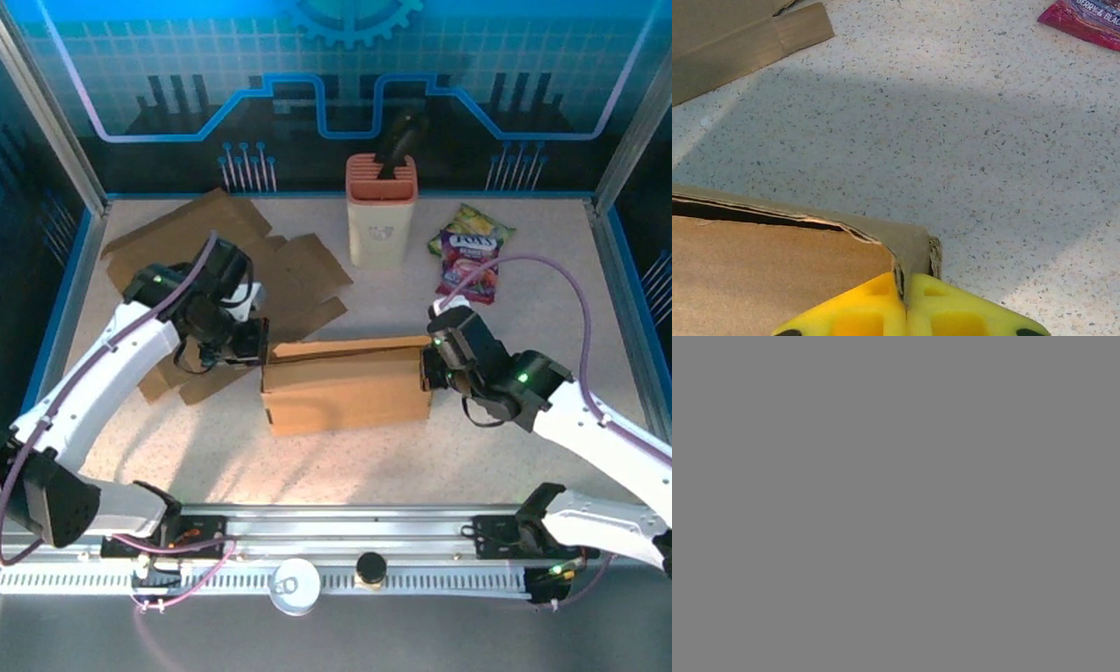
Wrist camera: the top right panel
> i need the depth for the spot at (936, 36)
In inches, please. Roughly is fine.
about 12 inches
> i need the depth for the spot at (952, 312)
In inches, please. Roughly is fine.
about 3 inches
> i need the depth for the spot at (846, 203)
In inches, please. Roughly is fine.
about 11 inches
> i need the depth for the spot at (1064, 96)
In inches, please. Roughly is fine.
about 11 inches
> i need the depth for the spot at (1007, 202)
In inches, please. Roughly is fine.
about 10 inches
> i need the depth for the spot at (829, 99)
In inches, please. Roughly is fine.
about 12 inches
